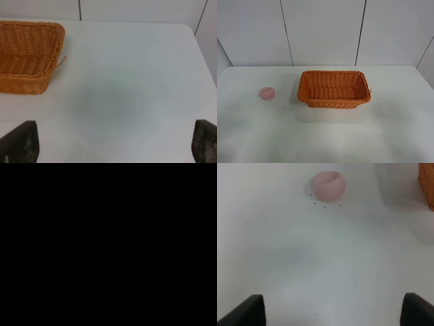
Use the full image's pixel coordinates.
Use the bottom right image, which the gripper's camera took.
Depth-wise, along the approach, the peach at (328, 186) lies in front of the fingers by 34 cm.
